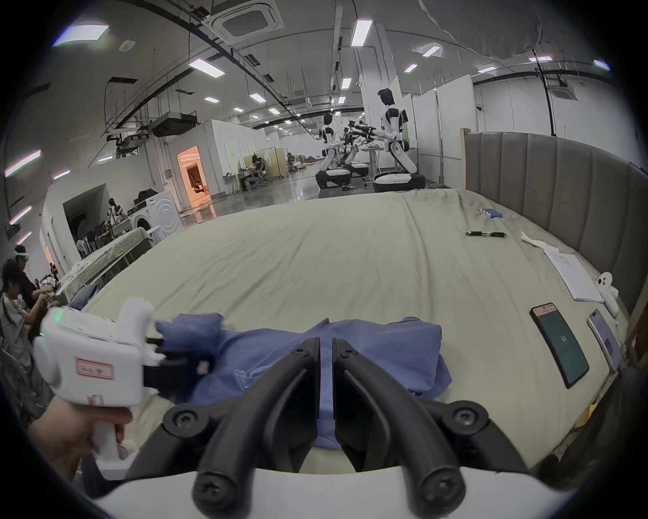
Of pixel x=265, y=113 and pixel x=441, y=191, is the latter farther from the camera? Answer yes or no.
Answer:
No.
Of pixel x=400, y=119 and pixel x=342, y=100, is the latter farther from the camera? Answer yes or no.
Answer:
Yes.
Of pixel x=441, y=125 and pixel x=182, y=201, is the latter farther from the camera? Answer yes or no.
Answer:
Yes.
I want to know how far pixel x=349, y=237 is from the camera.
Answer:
~1.7 ft.
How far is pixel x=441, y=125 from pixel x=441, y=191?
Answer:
~8.5 ft.
